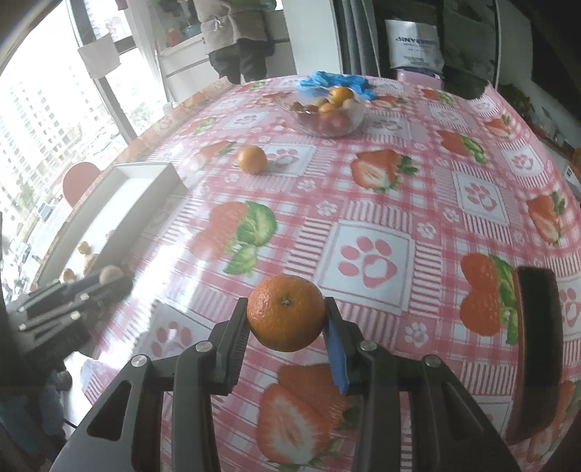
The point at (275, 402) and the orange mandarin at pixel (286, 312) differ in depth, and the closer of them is the orange mandarin at pixel (286, 312).
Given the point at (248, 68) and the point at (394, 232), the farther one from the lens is the point at (248, 68).
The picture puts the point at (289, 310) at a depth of 9.7 cm.
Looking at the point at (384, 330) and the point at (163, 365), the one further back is the point at (384, 330).
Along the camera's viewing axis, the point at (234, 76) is 100.4 cm out.
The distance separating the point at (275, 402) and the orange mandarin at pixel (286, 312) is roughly 7.7 cm.
